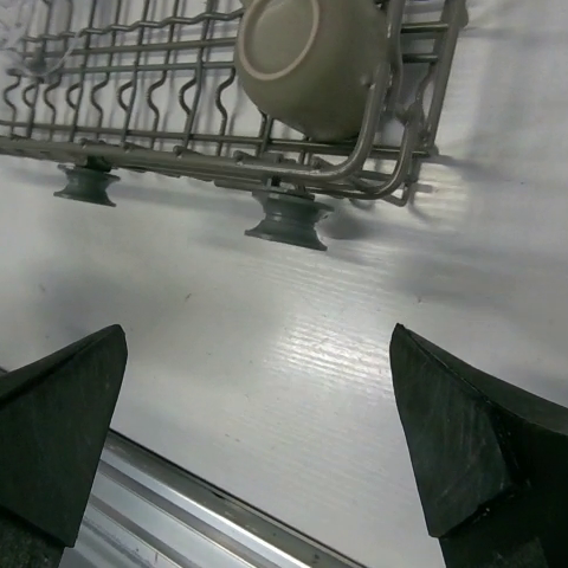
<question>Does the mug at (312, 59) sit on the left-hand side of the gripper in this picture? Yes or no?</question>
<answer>no</answer>
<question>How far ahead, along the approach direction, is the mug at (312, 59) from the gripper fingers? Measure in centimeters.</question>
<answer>I'd say 10.0 cm.</answer>
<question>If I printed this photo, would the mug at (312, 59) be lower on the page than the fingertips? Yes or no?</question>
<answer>No.</answer>
